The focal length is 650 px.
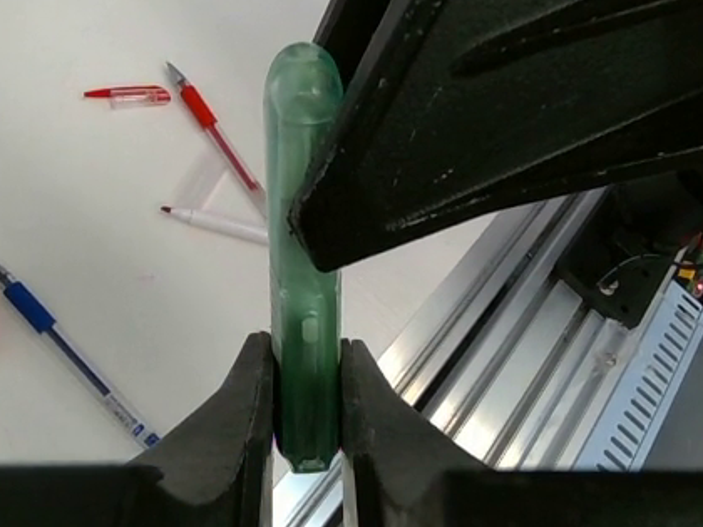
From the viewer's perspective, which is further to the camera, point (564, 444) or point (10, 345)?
point (564, 444)

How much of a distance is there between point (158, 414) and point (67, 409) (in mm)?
44

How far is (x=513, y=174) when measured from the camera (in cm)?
10.1

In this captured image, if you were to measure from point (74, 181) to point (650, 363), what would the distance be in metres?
0.394

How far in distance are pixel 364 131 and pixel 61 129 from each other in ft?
1.113

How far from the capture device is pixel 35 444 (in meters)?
0.306

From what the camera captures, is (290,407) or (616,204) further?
(616,204)

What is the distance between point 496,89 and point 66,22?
39.9cm

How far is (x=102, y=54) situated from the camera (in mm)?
409

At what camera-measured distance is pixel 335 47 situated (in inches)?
4.36

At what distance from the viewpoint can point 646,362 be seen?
0.456m

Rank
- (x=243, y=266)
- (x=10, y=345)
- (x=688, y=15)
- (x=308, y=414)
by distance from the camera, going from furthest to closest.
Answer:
(x=243, y=266) → (x=10, y=345) → (x=308, y=414) → (x=688, y=15)

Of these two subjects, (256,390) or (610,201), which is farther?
(610,201)

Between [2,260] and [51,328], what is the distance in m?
0.048

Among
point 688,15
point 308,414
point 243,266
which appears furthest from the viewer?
point 243,266

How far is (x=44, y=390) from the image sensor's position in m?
0.317

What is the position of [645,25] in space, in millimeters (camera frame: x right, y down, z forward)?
(40, -33, 91)

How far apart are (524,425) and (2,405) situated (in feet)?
0.962

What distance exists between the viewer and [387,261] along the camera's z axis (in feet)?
1.377

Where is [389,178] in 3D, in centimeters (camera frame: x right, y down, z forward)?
(0.5, -1.3, 9.7)

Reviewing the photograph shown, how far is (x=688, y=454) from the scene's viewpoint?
439 mm

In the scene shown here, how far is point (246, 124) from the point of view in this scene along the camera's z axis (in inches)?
16.76

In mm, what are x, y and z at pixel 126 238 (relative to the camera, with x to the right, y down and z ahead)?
(-128, -14, 365)
